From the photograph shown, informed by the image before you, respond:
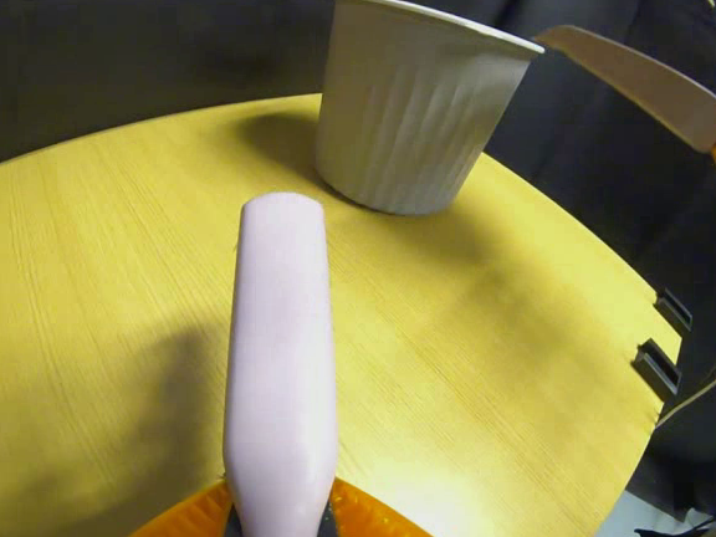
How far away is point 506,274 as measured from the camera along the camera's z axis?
387mm

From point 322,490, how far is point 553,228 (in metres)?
0.495

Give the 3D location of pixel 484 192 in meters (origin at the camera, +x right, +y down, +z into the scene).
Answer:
(0.167, -0.113, 0.493)

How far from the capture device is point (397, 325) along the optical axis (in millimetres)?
301

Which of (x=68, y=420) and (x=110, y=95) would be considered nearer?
(x=68, y=420)

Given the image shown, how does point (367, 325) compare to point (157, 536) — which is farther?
point (367, 325)

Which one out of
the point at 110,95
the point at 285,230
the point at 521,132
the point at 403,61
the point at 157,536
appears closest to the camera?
the point at 157,536

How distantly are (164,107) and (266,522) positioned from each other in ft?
1.661

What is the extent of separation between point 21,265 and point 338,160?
0.991 ft

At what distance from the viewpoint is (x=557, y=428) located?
0.907ft

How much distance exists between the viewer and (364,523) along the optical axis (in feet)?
0.338

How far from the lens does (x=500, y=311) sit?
13.61 inches

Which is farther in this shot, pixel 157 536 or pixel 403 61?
pixel 403 61

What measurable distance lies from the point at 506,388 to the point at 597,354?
0.146 meters

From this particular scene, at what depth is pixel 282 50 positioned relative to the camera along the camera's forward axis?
463 millimetres

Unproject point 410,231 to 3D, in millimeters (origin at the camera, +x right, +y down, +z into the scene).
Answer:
(52, -41, 385)

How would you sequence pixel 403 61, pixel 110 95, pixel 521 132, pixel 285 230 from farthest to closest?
pixel 521 132
pixel 110 95
pixel 403 61
pixel 285 230

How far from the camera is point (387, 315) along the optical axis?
304mm

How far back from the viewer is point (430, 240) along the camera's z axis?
1.267ft

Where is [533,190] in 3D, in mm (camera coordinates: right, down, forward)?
(270, -135, 553)

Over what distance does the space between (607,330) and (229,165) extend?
1.506 feet

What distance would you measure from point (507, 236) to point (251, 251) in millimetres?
362

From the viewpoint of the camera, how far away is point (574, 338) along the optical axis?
0.355 m
